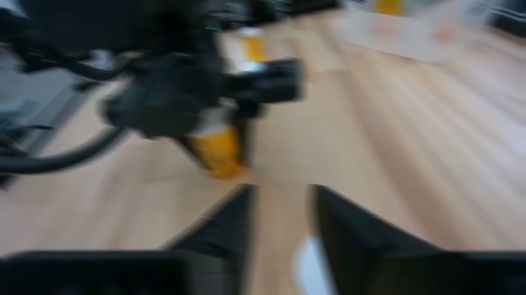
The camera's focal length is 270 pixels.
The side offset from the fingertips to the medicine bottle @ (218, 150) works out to 2.0 in left.
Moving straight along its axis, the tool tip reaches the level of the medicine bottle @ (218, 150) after 5.3 in.
